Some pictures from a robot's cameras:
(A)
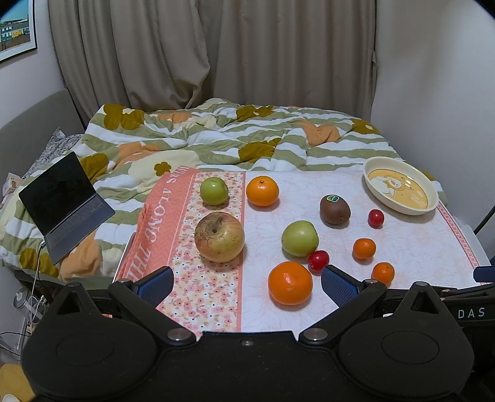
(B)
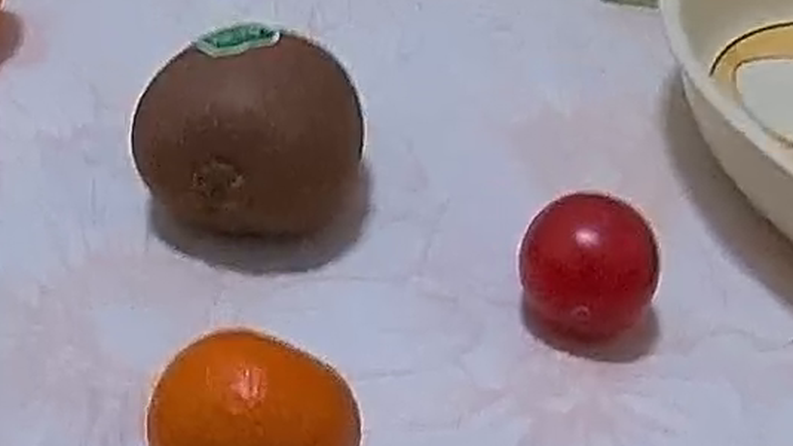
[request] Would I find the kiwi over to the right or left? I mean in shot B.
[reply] Left.
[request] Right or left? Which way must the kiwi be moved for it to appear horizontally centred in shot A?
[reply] Left.
